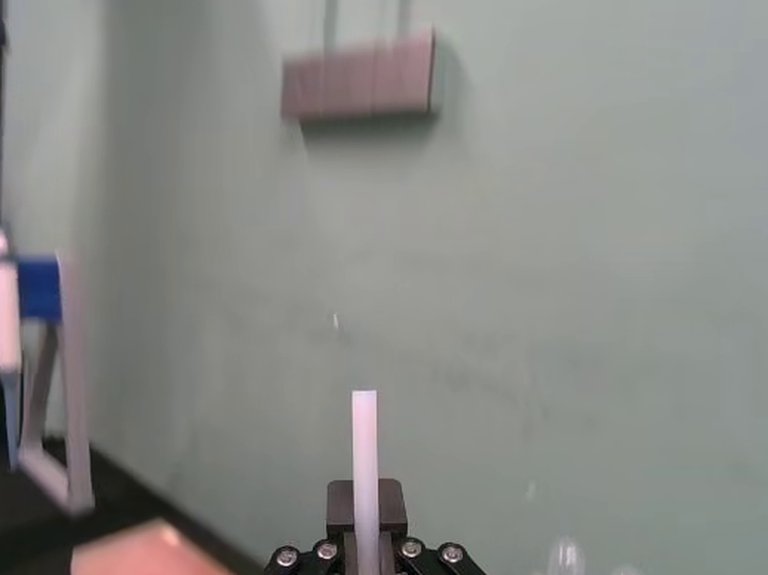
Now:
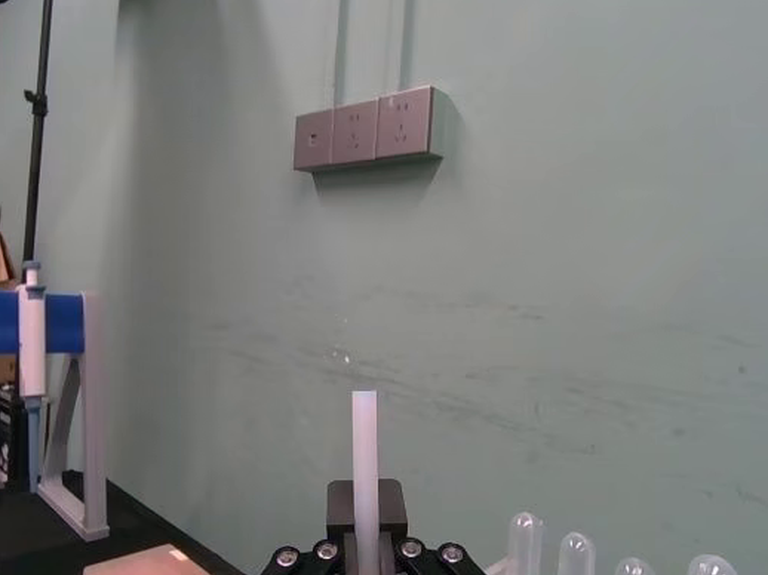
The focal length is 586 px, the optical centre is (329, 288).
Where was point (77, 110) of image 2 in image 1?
[41, 44]
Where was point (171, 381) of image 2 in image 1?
[150, 337]
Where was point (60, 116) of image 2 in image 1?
[22, 46]
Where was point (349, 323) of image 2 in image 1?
[339, 284]
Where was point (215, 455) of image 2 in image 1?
[198, 413]
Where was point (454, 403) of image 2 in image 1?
[449, 371]
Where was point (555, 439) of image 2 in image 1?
[553, 410]
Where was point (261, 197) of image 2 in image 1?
[245, 148]
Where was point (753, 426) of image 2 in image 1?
[760, 404]
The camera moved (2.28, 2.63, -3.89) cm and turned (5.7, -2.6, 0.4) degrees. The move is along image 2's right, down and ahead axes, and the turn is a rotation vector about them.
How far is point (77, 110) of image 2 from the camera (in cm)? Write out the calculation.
In image 1: (41, 44)
Lens distortion: small
Without the rotation = (41, 44) rotated by (-5.7, 2.6, -0.4) degrees = (81, 116)
Shift in y = 116 - 110 = 6 px, too small to triangulate
Depth by eye ~ 169.9 cm
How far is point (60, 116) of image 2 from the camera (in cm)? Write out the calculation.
In image 1: (22, 46)
Lens distortion: small
Without the rotation = (22, 46) rotated by (-5.7, 2.6, -0.4) degrees = (63, 118)
Shift in x = 63 - 60 = 3 px, too small to triangulate
Depth by eye ~ 179.7 cm
